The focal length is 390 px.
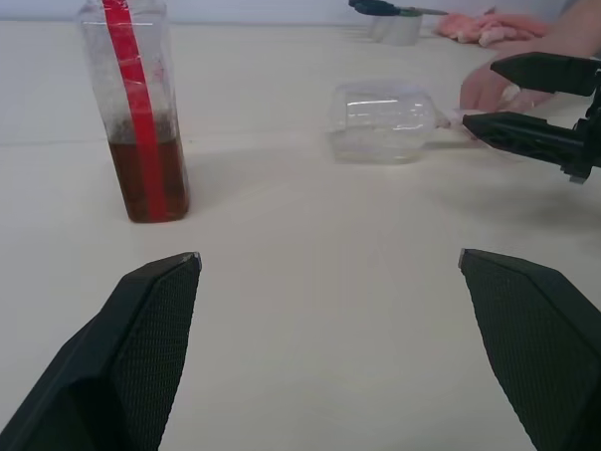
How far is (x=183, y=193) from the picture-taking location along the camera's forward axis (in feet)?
0.868

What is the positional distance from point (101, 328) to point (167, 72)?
0.191m

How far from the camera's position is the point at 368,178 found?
0.327 metres

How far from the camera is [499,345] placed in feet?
0.276

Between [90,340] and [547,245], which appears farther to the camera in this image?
[547,245]

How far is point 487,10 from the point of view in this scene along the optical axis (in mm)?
753

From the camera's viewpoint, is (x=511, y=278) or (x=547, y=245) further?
(x=547, y=245)

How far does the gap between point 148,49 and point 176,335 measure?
177 mm

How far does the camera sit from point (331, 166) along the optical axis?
0.336 metres

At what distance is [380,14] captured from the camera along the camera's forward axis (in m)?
0.628

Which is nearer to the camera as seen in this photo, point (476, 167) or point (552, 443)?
point (552, 443)

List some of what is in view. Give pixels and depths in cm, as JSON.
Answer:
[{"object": "reddish-brown drink", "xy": [149, 178], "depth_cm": 24.9}]

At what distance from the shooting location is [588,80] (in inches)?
10.65

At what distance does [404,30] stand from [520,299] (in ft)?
2.178

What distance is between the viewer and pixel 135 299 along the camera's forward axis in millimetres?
71

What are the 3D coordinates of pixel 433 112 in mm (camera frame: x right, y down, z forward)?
(117, -100, 344)

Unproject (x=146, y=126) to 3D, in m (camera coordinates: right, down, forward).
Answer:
(-0.090, -0.058, 0.230)

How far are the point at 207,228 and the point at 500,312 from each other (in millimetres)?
214
